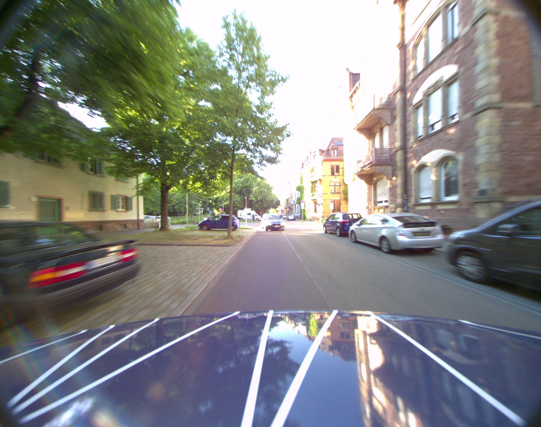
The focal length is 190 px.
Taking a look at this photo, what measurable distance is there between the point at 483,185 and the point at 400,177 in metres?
4.31

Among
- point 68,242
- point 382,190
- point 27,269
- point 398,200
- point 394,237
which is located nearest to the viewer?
point 27,269

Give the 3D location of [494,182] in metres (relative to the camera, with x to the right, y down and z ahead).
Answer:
(8.16, -1.20, 6.96)

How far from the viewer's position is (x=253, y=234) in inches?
633

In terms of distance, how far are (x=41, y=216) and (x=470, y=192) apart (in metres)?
22.0

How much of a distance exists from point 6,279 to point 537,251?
23.8 ft

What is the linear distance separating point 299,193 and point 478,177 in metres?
46.9

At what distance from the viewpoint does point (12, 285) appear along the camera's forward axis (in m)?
2.11

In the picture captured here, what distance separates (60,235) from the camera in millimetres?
3306

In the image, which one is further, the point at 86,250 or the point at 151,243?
the point at 151,243

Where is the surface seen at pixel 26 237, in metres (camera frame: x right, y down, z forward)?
(-3.65, 0.33, 2.84)

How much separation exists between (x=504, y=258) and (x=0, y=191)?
61.8 ft

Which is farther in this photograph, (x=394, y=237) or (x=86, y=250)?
(x=394, y=237)

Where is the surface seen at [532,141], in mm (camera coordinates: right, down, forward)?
(9554, -2729, 6958)

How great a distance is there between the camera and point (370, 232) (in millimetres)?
8045

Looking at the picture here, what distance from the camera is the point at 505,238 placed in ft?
11.2

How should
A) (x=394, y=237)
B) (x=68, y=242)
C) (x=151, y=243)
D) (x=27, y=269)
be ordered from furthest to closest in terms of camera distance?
(x=151, y=243) → (x=394, y=237) → (x=68, y=242) → (x=27, y=269)

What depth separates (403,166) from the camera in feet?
36.6

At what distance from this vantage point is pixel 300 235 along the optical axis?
14.3 meters

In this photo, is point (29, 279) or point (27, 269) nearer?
point (29, 279)

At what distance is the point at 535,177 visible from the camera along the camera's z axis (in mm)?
6959

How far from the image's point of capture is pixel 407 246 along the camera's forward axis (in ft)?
20.7

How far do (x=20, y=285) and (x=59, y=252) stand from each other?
1425mm
